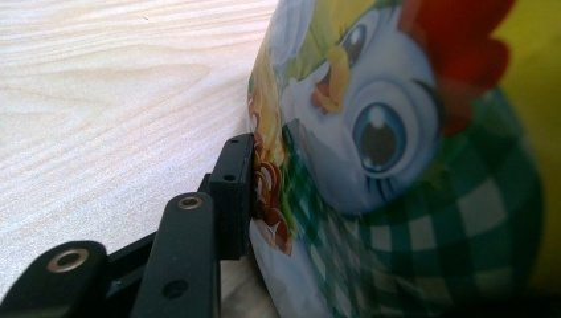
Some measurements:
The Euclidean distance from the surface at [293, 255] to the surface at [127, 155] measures 0.076 m.
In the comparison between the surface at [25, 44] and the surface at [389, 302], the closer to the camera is the surface at [389, 302].
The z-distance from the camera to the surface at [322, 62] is 0.064 m.
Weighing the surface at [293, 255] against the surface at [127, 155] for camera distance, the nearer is the surface at [293, 255].
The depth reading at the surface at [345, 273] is 0.063 m.
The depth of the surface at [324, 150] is 0.064 m.
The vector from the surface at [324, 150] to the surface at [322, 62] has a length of 0.019 m.
